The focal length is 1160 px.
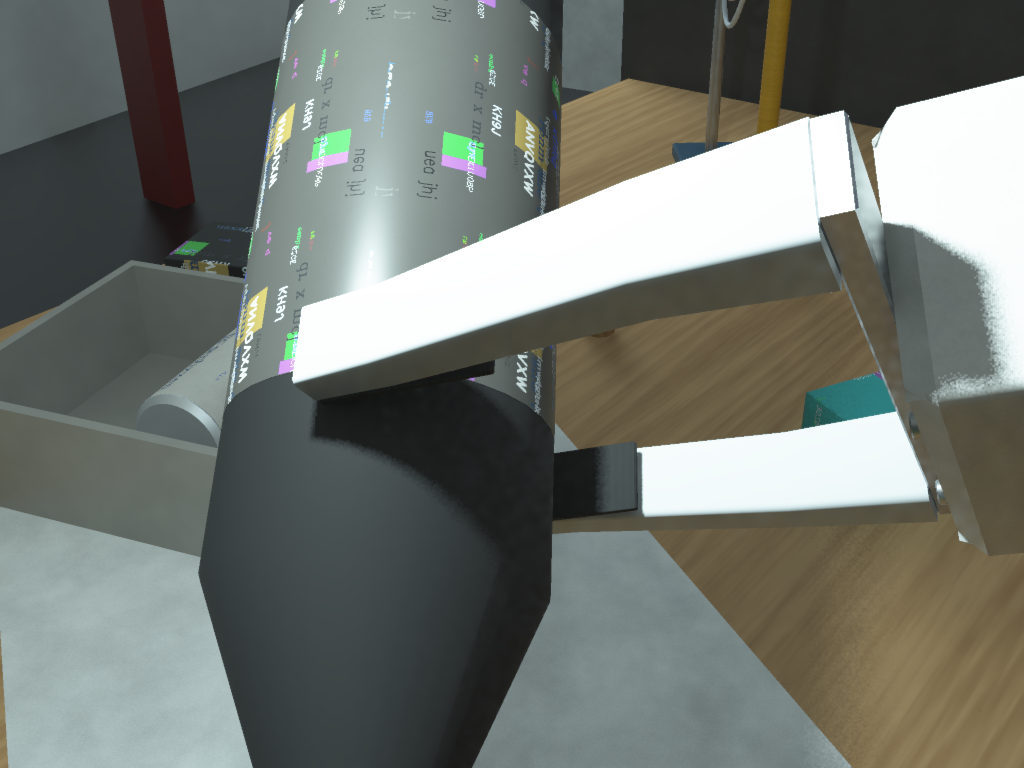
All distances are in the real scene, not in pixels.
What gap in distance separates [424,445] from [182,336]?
2.186 ft

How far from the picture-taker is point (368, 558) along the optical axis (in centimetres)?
21.8

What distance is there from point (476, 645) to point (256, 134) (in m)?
3.449

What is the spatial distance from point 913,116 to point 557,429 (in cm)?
58.9

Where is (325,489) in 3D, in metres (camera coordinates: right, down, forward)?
(-0.036, 0.020, 0.223)

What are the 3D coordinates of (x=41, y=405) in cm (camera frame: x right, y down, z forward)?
(-31.4, 1.4, 77.0)

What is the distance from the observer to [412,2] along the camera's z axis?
277 mm

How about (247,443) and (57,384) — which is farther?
(57,384)

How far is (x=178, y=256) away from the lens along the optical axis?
86.4cm

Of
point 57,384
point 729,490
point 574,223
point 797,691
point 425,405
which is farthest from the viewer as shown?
point 57,384

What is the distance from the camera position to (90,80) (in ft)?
11.695

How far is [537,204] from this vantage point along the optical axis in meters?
0.273

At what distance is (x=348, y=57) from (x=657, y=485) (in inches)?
4.96

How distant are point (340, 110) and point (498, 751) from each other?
362 mm

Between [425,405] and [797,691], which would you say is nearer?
[425,405]

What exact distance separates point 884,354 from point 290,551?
115 mm

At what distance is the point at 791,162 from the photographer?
0.174 m

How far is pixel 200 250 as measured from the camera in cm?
87.3

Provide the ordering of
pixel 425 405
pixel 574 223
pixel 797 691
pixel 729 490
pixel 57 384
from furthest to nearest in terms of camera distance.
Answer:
pixel 57 384
pixel 797 691
pixel 729 490
pixel 425 405
pixel 574 223

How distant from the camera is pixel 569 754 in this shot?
21.15 inches

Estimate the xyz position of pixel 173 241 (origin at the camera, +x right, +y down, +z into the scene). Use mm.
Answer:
(-818, -344, 2791)

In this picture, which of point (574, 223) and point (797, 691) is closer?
point (574, 223)

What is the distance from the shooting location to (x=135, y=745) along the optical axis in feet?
1.787
